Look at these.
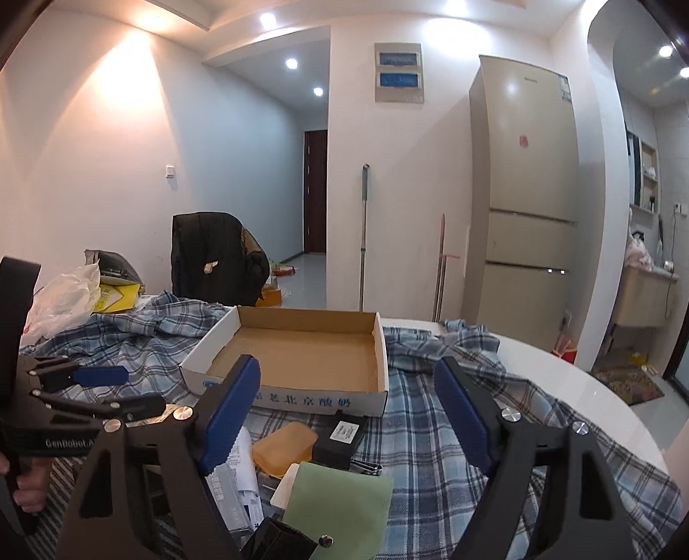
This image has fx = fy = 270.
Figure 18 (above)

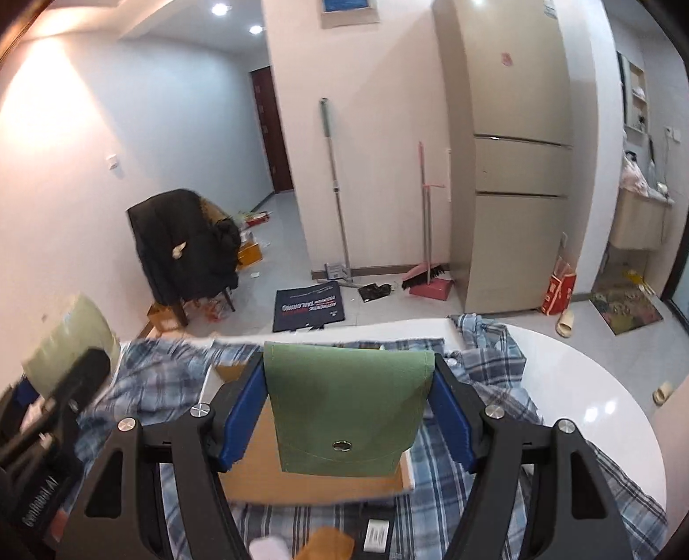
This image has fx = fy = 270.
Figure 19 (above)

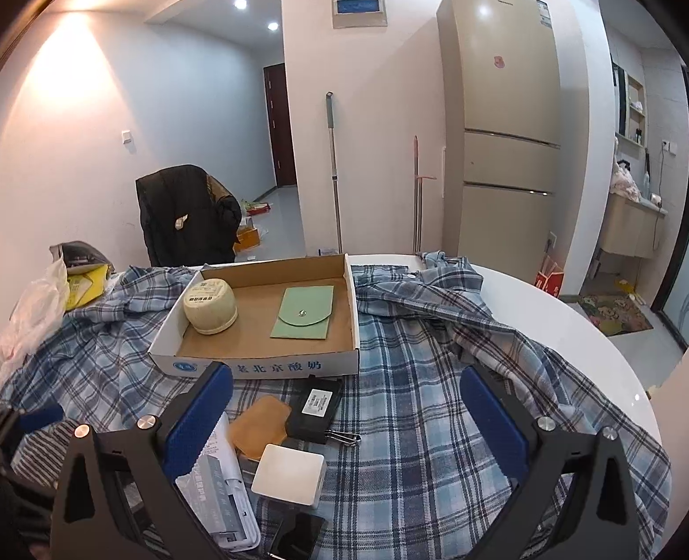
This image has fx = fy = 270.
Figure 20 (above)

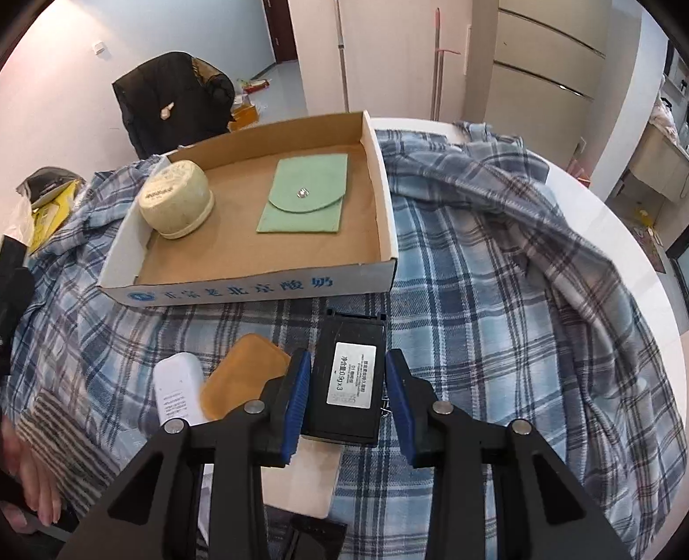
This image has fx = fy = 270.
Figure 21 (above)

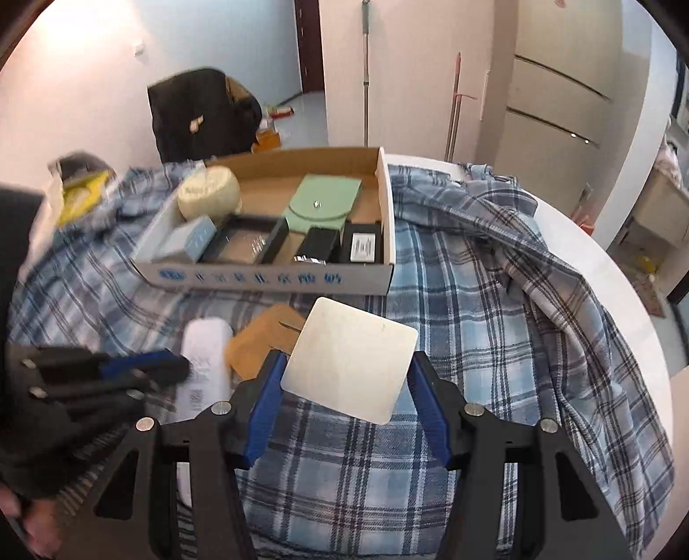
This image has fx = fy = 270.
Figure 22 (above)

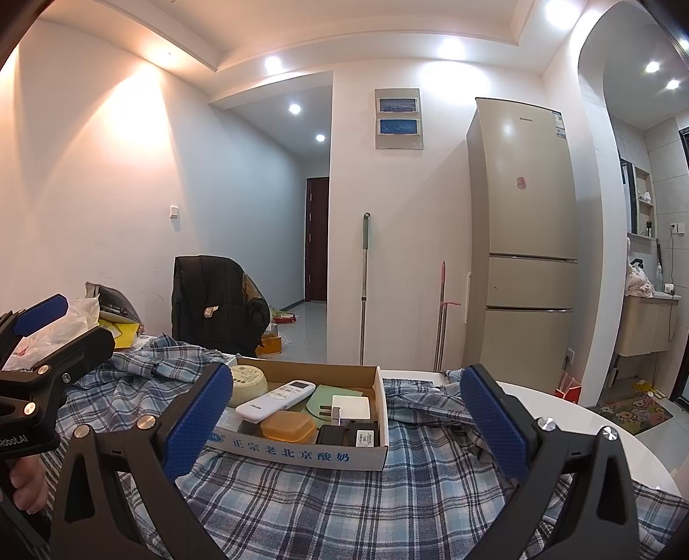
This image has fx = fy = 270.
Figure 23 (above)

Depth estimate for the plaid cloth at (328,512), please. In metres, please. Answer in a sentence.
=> Relative to the camera, the plaid cloth at (328,512) sits at a depth of 0.17 metres.
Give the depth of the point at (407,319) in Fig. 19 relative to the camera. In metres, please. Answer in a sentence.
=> The distance from the camera to the point at (407,319) in Fig. 19 is 1.48 metres.
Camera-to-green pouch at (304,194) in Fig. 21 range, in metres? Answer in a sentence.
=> The camera sees the green pouch at (304,194) in Fig. 21 at a depth of 0.23 metres.
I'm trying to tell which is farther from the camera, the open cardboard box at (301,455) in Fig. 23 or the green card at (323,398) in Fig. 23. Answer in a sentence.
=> For the open cardboard box at (301,455) in Fig. 23 versus the green card at (323,398) in Fig. 23, the deeper object is the green card.
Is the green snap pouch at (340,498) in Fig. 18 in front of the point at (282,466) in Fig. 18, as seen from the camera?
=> Yes.
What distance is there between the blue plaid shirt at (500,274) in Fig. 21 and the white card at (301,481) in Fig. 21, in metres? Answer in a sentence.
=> The Euclidean distance from the blue plaid shirt at (500,274) in Fig. 21 to the white card at (301,481) in Fig. 21 measures 0.19 metres.
